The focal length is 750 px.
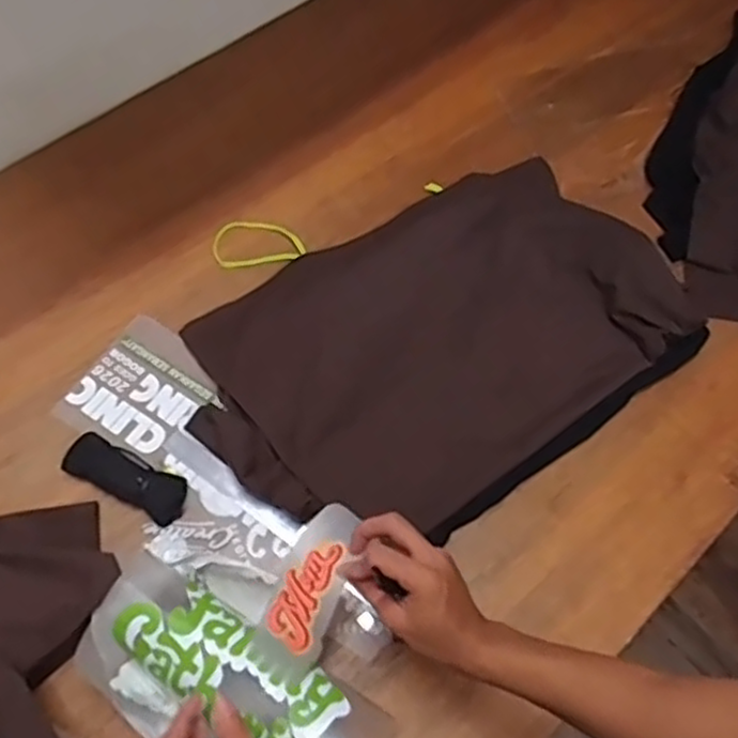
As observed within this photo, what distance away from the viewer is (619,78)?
109.9cm

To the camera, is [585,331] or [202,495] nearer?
[202,495]

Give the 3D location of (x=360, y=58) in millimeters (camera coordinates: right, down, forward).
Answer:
(-11, -442, 1062)

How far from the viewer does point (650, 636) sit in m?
1.512

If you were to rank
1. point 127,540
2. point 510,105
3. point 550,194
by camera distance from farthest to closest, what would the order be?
point 510,105
point 550,194
point 127,540

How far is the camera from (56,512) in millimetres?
750

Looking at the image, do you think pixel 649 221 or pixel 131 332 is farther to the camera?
pixel 649 221

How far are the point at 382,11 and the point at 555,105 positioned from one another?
300mm

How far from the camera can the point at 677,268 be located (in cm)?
95.7

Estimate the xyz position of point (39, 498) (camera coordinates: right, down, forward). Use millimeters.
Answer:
(-335, 132, 759)

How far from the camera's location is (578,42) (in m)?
1.099

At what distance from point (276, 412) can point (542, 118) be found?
58.1 centimetres

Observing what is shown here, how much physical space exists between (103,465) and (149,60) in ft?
2.075

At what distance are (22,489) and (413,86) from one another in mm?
722

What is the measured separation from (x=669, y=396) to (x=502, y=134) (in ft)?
1.375

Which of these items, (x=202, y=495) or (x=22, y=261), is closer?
(x=202, y=495)

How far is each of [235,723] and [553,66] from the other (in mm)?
960

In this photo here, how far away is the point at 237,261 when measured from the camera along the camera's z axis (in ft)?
2.963

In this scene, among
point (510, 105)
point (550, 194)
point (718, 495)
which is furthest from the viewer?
point (510, 105)

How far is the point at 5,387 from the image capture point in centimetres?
81.8

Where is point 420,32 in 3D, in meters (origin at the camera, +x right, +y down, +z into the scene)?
(0.076, -0.491, 1.091)

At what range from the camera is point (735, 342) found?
91.1 centimetres

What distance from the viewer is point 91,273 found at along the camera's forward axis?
34.91 inches
